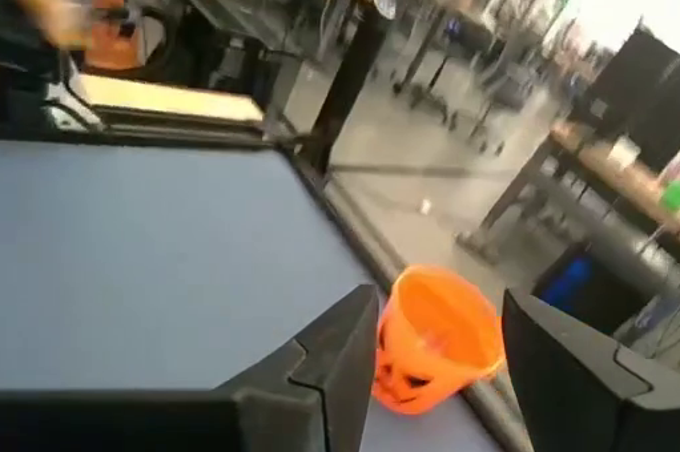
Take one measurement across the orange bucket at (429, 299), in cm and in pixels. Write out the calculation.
True size: about 15.9 cm
Opposite edges: (435, 404), (447, 272)
Apparent size = sqrt((447 - 435)^2 + (404 - 272)^2) = 133 px
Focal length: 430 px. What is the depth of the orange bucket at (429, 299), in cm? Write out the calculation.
Depth = focal length * true size / apparent size = 430 * 15.9 / 133 = 51.4 cm
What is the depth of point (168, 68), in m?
2.203
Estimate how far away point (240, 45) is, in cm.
210.3
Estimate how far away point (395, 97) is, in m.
4.247
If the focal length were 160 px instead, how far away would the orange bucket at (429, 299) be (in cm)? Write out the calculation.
Depth = focal length * true size / apparent size = 160 * 15.9 / 133 = 19.1 cm
